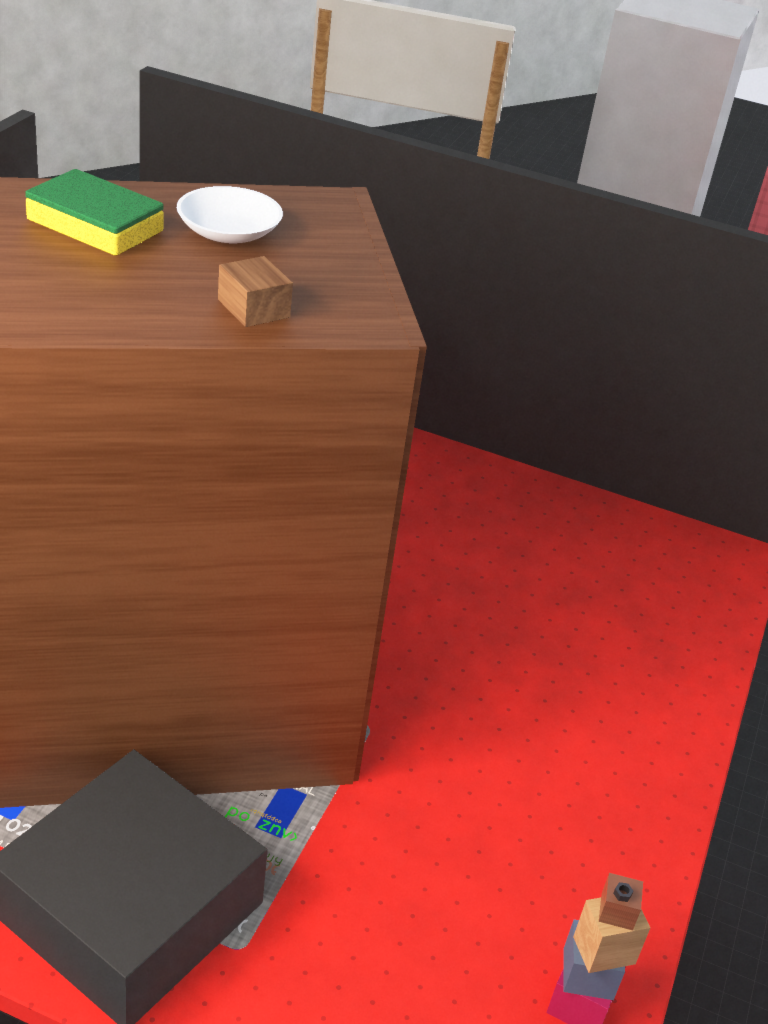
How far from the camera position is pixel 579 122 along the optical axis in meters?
4.640

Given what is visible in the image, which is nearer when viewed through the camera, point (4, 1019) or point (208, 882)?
point (208, 882)

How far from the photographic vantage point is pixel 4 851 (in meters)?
1.105

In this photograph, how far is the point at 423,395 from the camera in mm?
1773

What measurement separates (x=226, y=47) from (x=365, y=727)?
123.05 inches

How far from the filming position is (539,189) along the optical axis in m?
1.548

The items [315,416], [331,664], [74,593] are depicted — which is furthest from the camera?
[331,664]

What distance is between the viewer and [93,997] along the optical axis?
3.566ft

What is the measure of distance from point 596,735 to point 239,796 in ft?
1.272

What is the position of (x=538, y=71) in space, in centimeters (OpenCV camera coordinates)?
(54.9, -156.7, 466.6)

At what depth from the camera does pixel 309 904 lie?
119.3 centimetres

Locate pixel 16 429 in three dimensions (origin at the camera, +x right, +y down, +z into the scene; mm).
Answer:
(-273, -61, 974)

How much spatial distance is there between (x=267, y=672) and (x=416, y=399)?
310 millimetres

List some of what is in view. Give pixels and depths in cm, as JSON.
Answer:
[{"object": "bowl", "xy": [229, 213], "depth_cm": 112.4}]

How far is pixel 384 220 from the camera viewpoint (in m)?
1.649

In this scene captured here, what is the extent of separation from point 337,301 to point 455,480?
2.333ft

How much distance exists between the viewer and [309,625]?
1.157 metres

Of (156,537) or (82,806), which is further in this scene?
(82,806)
